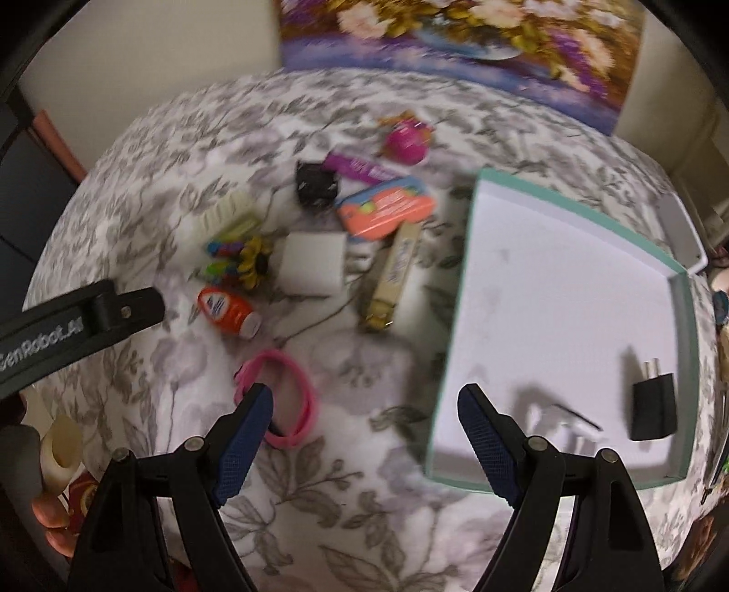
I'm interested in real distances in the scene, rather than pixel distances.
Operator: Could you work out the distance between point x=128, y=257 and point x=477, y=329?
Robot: 356 mm
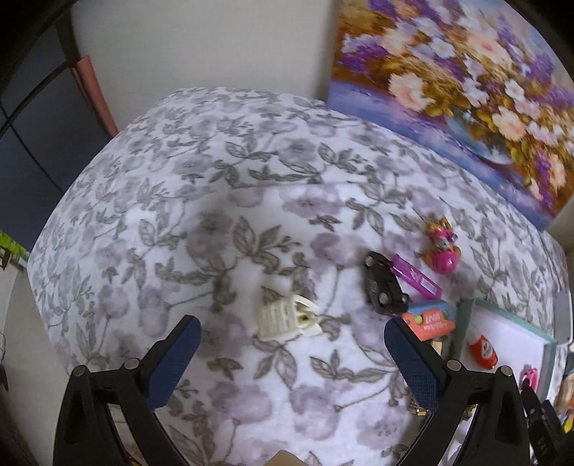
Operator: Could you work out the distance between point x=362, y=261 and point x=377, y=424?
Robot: 180 mm
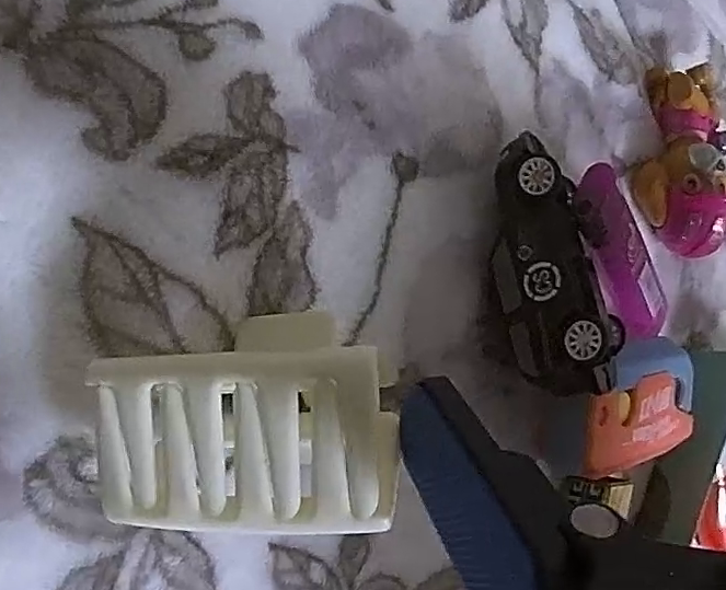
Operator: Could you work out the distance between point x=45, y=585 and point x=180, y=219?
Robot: 84 mm
